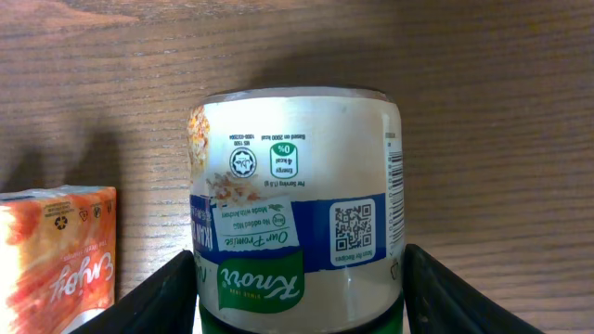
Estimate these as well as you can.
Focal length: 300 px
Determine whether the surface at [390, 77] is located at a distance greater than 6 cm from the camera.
Yes
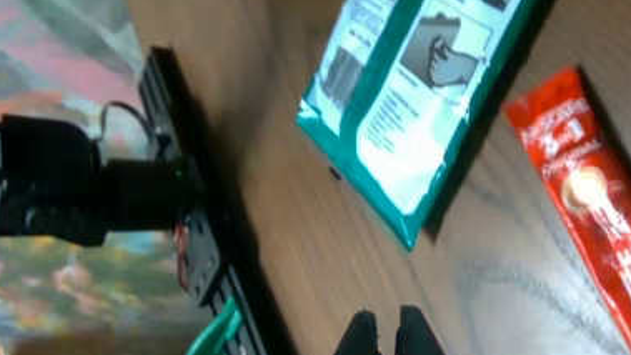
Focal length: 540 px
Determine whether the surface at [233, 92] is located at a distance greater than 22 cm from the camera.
Yes
